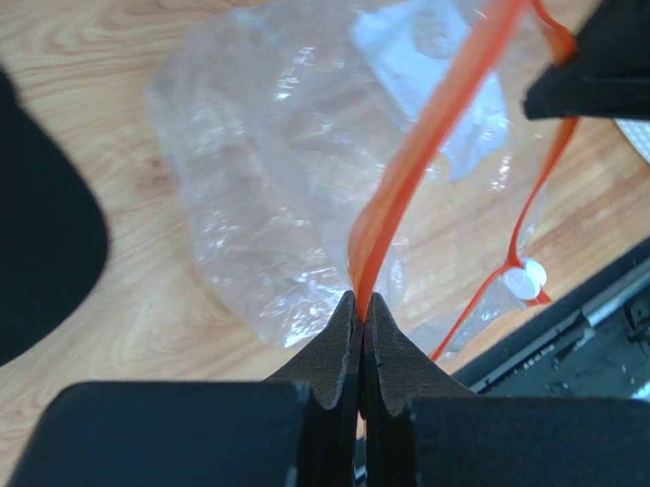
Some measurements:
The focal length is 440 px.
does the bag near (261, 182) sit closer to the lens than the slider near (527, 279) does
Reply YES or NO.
YES
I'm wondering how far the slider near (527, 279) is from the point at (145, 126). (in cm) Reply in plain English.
The distance of the point at (145, 126) from the slider near (527, 279) is about 35.2cm.
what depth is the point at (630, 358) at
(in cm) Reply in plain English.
The point at (630, 358) sits 45.2cm from the camera.
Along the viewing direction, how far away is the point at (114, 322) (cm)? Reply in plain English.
Looking through the camera, the point at (114, 322) is about 32.9cm away.
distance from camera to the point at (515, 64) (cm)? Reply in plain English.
The point at (515, 64) is at a depth of 38.8cm.
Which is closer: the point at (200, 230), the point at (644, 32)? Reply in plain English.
Between the point at (200, 230) and the point at (644, 32), the lens is nearest to the point at (644, 32).
